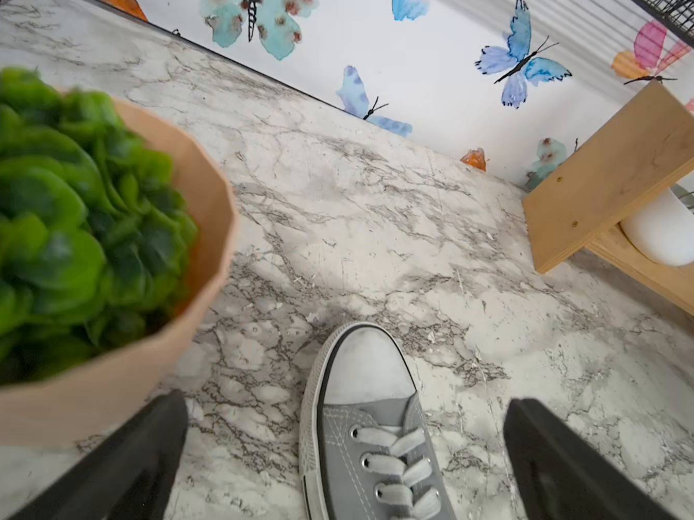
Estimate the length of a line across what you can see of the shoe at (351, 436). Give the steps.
True size ≈ 8.7 cm
Edges: (300, 452), (423, 415)
Apparent size = sqrt((423 - 300)^2 + (452 - 415)^2) = 128 px
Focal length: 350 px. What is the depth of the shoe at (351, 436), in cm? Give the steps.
Depth = focal length * true size / apparent size = 350 * 8.7 / 128 = 23.8 cm
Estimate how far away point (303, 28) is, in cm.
45.6
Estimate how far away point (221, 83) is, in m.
0.42
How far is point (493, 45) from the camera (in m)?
0.47
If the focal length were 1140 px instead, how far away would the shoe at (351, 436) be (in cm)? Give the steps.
Depth = focal length * true size / apparent size = 1140 * 8.7 / 128 = 77.5 cm
